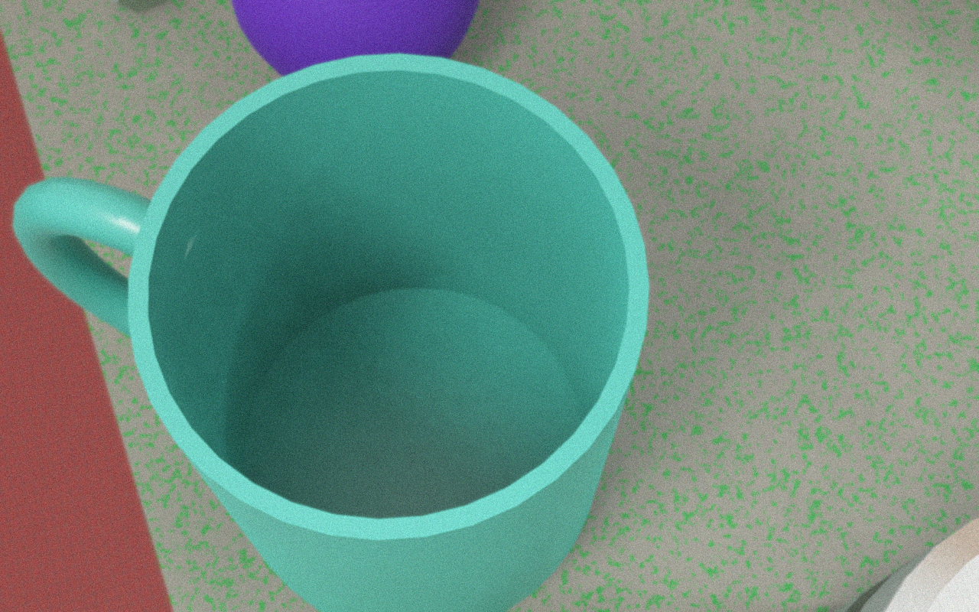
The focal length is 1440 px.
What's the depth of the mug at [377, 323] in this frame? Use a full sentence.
The distance from the camera to the mug at [377, 323] comes out to 31.9 cm.

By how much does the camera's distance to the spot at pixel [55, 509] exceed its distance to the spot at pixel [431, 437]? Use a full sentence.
Along the optical axis, the spot at pixel [55, 509] lies beyond the spot at pixel [431, 437] by 79.9 cm.

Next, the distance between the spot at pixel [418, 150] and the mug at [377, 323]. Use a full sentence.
The estimated distance from the mug at [377, 323] to the spot at pixel [418, 150] is 7.0 cm.

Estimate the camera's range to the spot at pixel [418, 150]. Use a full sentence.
From the viewpoint of this photo, the spot at pixel [418, 150] is 25.7 cm away.

